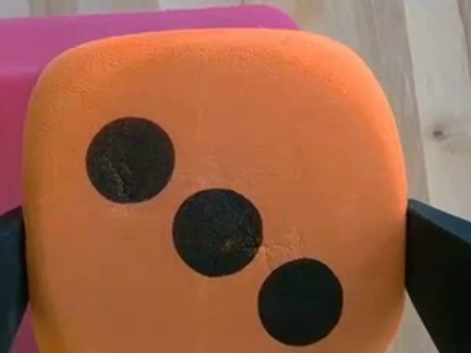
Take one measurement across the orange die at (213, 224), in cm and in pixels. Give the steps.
True span ≈ 7.0 cm
Edge pixels: (26, 224), (404, 224)
Apparent span = 404 - 26 = 378 px
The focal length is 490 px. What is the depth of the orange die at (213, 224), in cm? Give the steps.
Depth = focal length * true span / apparent span = 490 * 7.0 / 378 = 9.1 cm
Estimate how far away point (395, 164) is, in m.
0.09
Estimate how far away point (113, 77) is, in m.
0.09
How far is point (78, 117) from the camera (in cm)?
8.7
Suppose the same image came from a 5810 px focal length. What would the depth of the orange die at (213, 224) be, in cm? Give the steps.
Depth = focal length * true span / apparent span = 5810 * 7.0 / 378 = 107.6 cm
